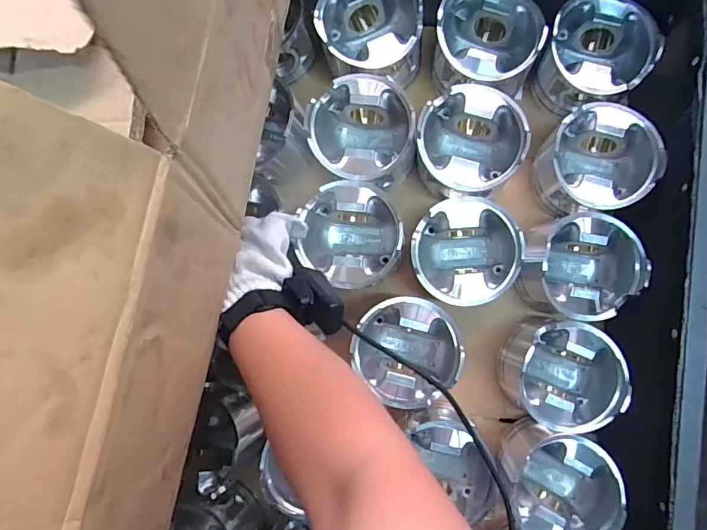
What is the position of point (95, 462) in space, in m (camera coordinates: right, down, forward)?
(-0.105, 0.082, 0.208)

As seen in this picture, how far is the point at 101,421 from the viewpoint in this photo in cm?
20.8

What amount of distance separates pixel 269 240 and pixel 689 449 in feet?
1.356

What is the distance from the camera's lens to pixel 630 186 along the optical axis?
49.3cm

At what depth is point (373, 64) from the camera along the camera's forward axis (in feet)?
1.677

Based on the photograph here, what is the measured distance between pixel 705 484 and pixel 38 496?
170.7 centimetres

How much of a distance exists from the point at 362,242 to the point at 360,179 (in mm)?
80

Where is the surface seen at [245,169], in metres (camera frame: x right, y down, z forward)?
(-0.084, -0.076, 0.390)

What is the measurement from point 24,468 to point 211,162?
168 millimetres

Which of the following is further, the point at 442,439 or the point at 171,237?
the point at 442,439

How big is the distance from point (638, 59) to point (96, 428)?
0.576m

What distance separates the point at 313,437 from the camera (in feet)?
1.016

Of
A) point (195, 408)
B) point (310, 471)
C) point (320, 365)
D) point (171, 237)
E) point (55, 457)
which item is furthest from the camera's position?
point (195, 408)

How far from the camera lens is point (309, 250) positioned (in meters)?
0.528

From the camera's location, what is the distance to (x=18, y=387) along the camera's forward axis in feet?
0.597

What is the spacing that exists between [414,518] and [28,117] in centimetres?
23.9

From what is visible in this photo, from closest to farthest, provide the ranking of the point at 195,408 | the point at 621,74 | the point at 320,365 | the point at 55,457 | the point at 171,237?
the point at 55,457 → the point at 171,237 → the point at 320,365 → the point at 195,408 → the point at 621,74

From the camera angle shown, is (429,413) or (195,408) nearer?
(195,408)

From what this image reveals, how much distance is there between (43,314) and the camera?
186mm

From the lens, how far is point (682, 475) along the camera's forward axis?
373 mm

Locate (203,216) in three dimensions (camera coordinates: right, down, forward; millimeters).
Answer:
(-85, -28, 288)

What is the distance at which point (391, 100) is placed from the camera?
50.5cm

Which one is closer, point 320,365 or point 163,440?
point 163,440
